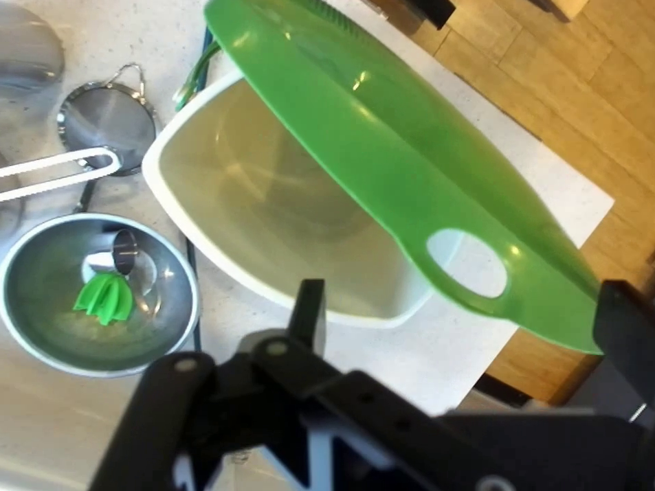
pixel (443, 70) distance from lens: 60.2 cm
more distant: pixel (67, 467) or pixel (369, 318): Pixel (67, 467)
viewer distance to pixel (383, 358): 73.6 cm
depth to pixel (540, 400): 201.1 cm
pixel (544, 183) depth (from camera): 67.5 cm
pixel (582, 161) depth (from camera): 167.4 cm
